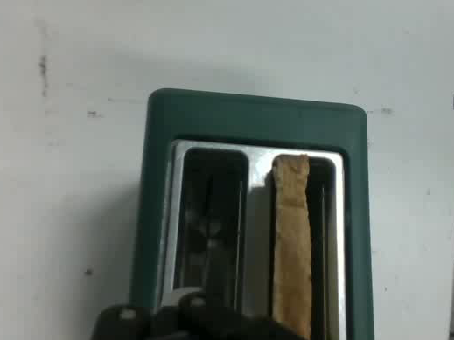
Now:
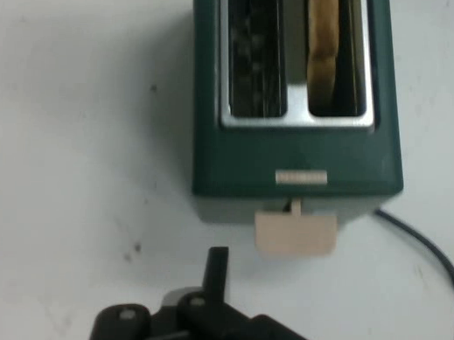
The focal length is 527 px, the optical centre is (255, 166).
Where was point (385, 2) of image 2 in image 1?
[366, 250]
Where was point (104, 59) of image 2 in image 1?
[34, 232]
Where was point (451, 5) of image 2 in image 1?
[433, 190]
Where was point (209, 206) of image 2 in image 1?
out of view
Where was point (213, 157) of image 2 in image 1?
out of view
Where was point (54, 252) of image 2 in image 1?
out of view
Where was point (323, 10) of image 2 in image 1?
[290, 307]
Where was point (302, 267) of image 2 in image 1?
out of view
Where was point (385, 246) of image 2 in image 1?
out of view
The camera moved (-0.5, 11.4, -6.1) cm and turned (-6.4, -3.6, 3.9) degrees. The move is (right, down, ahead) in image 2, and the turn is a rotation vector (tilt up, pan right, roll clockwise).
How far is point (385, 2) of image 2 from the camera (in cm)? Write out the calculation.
Same point in image 1: (366, 250)
Lens distortion: small
With the camera's turn undone = (366, 250) rotated by (6.4, 3.6, -3.9) degrees = (403, 182)
Parallax in y = 182 - 2 = 180 px
Pixels from centre = 182 - 166 = 16 px
Depth = (focal length · move down - pixels from centre · move ahead) / parallax = (527 · 11.4 - 16 · (-6.1)) / 180 = (6007.8 - (-97.6)) / 180 = 6105.4 / 180 = 33.9 cm
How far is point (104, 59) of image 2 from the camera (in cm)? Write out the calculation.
Same point in image 1: (34, 232)
Lens distortion: small
With the camera's turn undone = (34, 232) rotated by (6.4, 3.6, -3.9) degrees = (77, 185)
Parallax in y = 185 - 59 = 126 px
Pixels from centre = 185 - 166 = 19 px
Depth = (focal length · move down - pixels from centre · move ahead) / parallax = (527 · 11.4 - 19 · (-6.1)) / 126 = (6007.8 - (-115.9)) / 126 = 6123.7 / 126 = 48.6 cm
